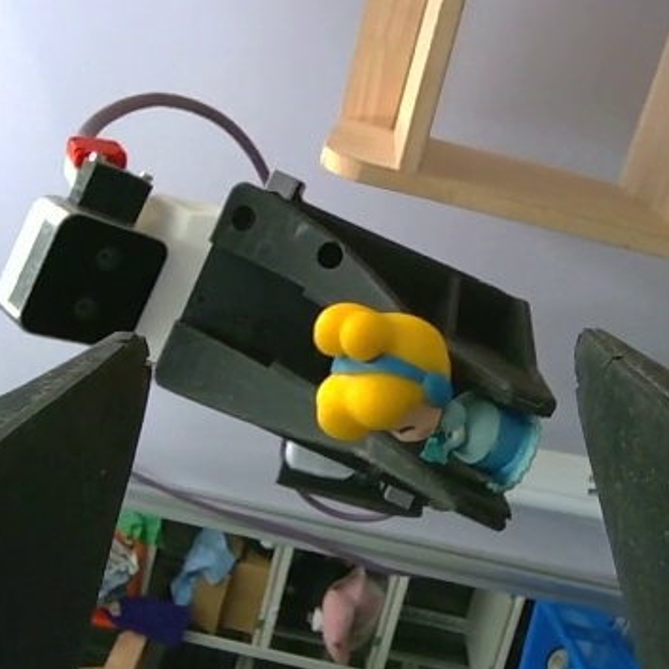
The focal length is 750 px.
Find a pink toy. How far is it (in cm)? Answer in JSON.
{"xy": [353, 601], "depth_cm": 243.4}
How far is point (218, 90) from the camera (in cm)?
80.9
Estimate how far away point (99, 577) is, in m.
0.122
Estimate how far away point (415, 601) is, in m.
2.867
